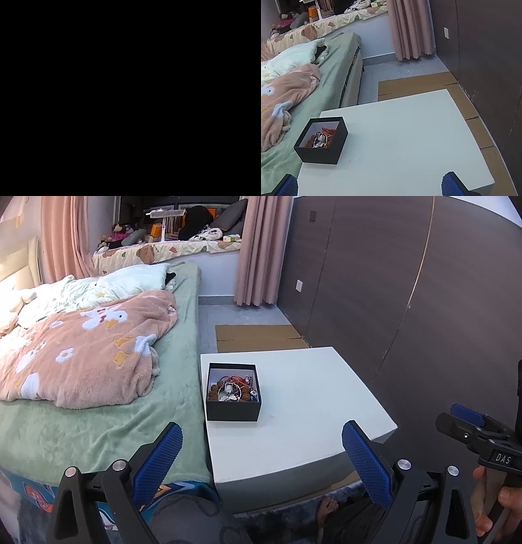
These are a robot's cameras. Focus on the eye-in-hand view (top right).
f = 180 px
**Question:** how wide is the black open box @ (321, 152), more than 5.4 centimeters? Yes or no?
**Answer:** Yes

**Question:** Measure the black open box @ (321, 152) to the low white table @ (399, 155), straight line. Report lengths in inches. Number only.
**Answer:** 7.2

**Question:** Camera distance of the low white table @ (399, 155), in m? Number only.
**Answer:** 0.418

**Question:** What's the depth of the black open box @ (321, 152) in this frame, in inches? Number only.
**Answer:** 16.5

